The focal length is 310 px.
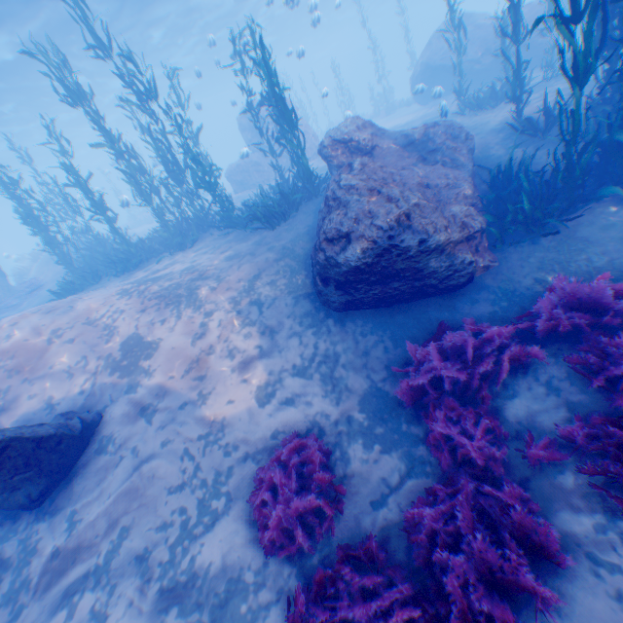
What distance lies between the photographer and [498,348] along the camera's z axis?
4965mm

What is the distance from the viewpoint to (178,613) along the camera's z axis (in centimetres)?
381

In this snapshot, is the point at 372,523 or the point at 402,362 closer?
the point at 372,523

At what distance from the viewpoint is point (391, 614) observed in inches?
127

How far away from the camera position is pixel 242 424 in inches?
216

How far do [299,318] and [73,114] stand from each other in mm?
43892

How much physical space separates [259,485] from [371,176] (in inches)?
257

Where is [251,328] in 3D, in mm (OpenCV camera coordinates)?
(-1299, 370, 6758)

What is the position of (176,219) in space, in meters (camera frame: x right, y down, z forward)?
(-5.77, -3.94, 13.34)

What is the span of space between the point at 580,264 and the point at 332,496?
5580mm

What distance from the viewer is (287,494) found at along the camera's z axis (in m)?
4.36

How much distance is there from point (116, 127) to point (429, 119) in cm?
5113

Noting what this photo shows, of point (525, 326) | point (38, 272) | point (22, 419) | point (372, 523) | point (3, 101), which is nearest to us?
point (372, 523)

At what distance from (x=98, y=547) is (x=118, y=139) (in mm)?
11943

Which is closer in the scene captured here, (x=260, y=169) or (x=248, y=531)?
(x=248, y=531)

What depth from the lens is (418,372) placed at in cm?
505

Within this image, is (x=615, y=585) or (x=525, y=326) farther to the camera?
(x=525, y=326)

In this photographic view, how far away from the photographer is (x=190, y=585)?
4012 mm

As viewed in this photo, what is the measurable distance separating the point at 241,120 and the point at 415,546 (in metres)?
24.6

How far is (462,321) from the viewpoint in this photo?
17.8 feet

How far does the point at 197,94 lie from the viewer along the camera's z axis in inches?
2013

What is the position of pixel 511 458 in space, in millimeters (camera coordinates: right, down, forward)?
(2567, 1893, 3998)

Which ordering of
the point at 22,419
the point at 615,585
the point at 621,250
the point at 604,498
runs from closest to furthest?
1. the point at 615,585
2. the point at 604,498
3. the point at 621,250
4. the point at 22,419
